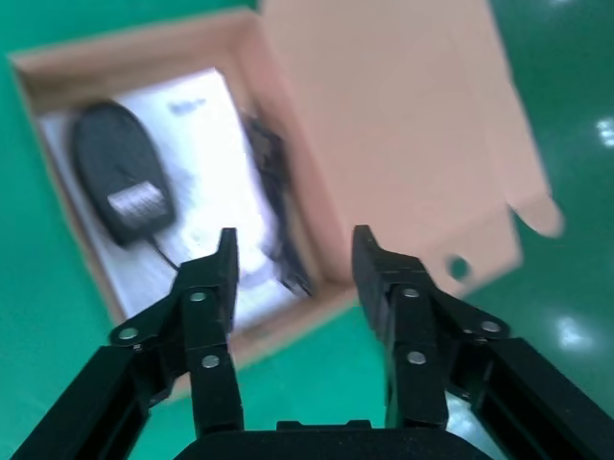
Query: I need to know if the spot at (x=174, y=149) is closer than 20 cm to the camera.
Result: no
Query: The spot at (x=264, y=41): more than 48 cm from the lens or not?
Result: no
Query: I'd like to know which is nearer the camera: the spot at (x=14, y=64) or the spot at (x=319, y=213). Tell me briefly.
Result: the spot at (x=14, y=64)
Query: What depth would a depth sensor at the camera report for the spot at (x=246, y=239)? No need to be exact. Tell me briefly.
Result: Maybe 36 cm.
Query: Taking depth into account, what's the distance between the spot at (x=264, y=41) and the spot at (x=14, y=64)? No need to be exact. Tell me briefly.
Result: roughly 19 cm
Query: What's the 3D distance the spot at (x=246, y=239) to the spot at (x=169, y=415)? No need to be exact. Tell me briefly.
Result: Around 15 cm.
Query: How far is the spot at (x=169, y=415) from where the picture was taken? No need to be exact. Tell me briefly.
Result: 31 cm.
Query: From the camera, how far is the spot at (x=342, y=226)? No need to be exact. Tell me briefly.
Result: Close to 35 cm.
